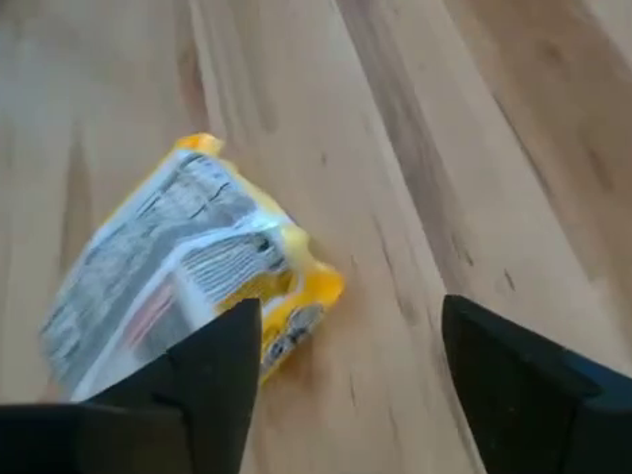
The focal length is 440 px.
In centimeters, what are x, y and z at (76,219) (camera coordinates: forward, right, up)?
(27.2, -15.0, 1.1)

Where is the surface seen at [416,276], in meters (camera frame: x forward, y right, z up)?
(0.168, 0.038, -0.015)

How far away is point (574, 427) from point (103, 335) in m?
0.182

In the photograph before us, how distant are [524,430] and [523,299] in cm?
8.6

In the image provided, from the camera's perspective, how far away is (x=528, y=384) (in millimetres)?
70

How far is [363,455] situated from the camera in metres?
0.158

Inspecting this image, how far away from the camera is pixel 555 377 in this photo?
0.217 ft

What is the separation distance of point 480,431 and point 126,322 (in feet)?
0.486

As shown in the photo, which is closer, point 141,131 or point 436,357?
point 436,357

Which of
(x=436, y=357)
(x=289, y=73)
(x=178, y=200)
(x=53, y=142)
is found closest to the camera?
(x=436, y=357)

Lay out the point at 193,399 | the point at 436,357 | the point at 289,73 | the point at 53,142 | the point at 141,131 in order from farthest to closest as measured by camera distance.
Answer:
the point at 53,142 → the point at 141,131 → the point at 289,73 → the point at 436,357 → the point at 193,399

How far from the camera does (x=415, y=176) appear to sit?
7.04 inches

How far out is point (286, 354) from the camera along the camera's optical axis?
0.179 metres

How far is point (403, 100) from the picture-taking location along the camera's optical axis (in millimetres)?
191

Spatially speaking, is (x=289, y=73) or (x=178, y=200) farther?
(x=289, y=73)

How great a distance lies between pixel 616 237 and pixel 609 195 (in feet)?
0.048

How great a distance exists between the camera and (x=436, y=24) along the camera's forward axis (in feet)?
0.637

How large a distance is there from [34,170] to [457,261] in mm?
299

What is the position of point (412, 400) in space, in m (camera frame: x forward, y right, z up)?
(0.156, 0.034, -0.058)

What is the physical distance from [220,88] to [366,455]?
199 mm

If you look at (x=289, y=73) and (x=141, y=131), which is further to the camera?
(x=141, y=131)

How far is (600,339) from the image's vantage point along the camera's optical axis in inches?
5.35

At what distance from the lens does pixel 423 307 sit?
0.163 meters
